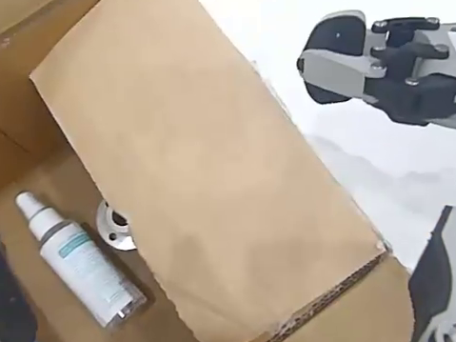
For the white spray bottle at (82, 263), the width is 4.1 centimeters.
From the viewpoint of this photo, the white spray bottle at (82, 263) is 35.9 centimeters away.
